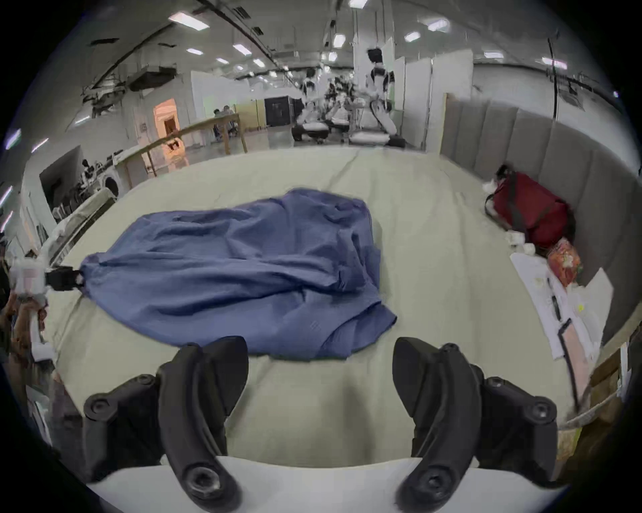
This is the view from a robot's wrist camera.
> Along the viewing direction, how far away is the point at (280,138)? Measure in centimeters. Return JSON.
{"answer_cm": 387.9}
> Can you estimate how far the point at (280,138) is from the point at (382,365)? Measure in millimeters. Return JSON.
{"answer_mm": 4836}
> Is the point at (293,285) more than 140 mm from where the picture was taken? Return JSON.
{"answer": true}
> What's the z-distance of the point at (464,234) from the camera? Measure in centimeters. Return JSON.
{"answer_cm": 28.1}
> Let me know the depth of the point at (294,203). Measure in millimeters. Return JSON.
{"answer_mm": 292}
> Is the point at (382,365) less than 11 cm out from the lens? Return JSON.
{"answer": false}
